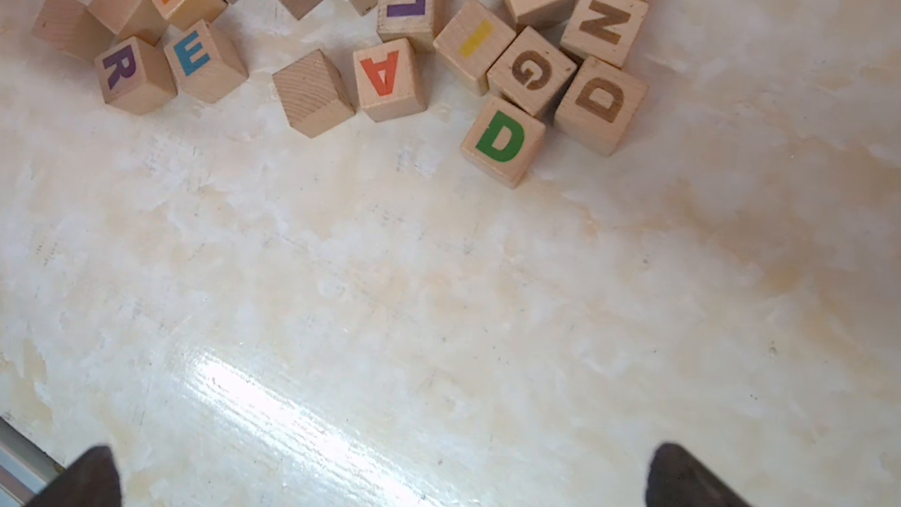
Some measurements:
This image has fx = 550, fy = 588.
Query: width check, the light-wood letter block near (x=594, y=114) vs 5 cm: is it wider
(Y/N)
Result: N
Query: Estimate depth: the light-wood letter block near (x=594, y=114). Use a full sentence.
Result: The camera sees the light-wood letter block near (x=594, y=114) at a depth of 24.4 cm.
